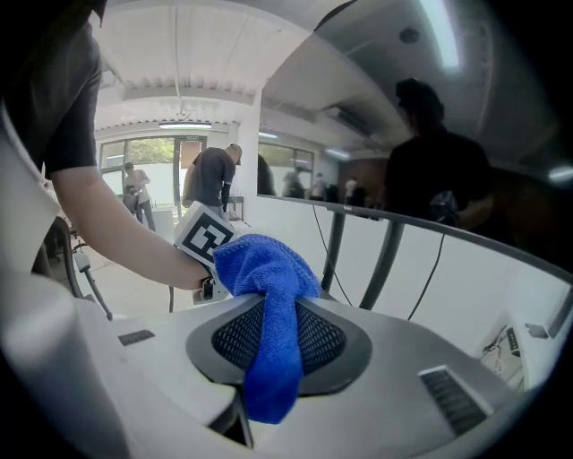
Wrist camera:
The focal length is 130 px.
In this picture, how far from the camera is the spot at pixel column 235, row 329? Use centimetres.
6.7 cm

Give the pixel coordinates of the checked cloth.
I don't see any checked cloth in this image.

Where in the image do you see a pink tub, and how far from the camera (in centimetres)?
I can't spot any pink tub.

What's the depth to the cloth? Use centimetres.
9.2 cm

